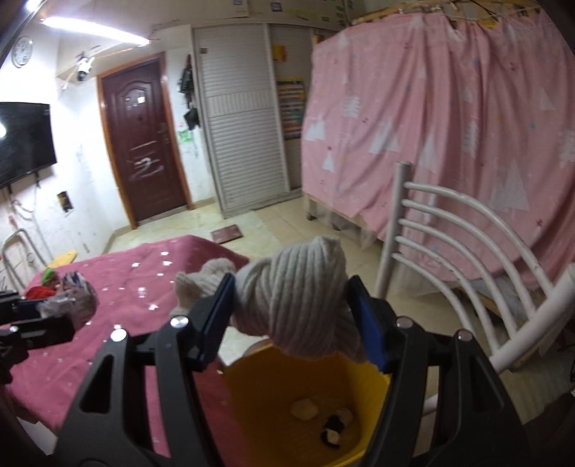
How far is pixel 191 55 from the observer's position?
140.8 centimetres

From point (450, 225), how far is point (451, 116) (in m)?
0.485

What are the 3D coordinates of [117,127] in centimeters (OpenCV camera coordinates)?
(-203.3, -116.7, 179.3)

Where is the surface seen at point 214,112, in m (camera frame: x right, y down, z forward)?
(-0.695, -1.041, 1.731)

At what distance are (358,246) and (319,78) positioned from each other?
4.228 ft

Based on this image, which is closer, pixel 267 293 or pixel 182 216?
pixel 267 293

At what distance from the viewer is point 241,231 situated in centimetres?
193.9

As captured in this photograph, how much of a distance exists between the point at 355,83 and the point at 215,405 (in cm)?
150.7

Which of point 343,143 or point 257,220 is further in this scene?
point 257,220

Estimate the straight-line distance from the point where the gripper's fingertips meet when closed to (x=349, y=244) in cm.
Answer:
149.9

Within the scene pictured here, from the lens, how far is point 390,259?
0.399m

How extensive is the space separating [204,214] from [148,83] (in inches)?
70.16

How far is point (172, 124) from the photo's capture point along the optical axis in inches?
81.02

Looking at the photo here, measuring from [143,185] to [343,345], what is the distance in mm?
2847

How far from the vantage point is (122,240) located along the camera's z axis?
81.49 inches

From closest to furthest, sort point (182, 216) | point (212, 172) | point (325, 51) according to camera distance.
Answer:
point (325, 51)
point (212, 172)
point (182, 216)

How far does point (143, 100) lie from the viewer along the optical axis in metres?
1.834

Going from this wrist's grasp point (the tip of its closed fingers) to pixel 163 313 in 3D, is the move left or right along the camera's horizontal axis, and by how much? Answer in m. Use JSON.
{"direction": "left", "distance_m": 0.157}

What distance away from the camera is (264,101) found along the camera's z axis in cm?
188.9

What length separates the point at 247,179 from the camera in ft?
7.047

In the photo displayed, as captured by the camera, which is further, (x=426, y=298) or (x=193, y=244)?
(x=426, y=298)

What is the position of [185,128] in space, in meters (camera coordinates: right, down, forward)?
(-1.206, -1.133, 2.148)

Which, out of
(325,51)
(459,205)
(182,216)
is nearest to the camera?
(459,205)

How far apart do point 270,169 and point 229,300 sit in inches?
86.94

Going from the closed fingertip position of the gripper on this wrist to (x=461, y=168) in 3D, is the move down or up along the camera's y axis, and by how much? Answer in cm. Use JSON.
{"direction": "up", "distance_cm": 29.2}

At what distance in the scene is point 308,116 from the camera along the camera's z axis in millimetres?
1568

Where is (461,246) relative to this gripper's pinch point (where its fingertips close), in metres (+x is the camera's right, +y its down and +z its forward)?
(0.239, -0.008, 0.115)
